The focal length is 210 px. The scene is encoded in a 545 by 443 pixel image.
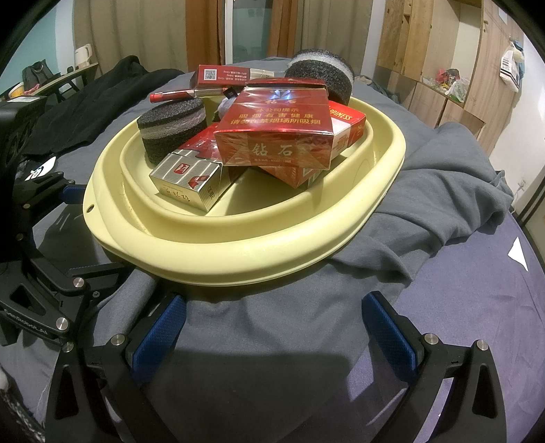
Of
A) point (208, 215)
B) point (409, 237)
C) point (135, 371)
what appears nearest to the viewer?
point (135, 371)

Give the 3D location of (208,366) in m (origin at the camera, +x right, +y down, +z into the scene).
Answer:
(-0.030, 0.067, 0.082)

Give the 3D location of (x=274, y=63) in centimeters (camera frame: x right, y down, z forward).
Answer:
(0.6, -43.6, 47.9)

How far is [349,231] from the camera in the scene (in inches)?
3.81

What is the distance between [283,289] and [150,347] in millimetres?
68

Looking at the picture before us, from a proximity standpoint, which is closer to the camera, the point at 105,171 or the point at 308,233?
the point at 308,233

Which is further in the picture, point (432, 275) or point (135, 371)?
point (432, 275)

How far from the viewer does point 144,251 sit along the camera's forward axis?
0.09m

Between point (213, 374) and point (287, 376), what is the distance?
0.04m

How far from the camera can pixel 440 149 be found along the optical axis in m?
0.16

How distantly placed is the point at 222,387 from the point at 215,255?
0.06m

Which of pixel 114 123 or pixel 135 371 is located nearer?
pixel 135 371

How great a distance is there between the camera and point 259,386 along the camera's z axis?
7.7 centimetres

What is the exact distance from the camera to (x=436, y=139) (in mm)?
170

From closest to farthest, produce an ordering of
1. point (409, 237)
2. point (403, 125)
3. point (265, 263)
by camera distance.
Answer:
point (265, 263) < point (409, 237) < point (403, 125)

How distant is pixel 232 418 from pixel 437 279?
14.9 centimetres

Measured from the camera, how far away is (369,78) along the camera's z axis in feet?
3.63

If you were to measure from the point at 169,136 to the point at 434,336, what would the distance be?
0.722 feet

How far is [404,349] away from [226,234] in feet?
0.31

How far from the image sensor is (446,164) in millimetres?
146

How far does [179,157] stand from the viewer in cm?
15.4

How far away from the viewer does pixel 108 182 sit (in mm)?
144

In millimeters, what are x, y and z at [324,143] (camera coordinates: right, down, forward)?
(23, -34, 89)
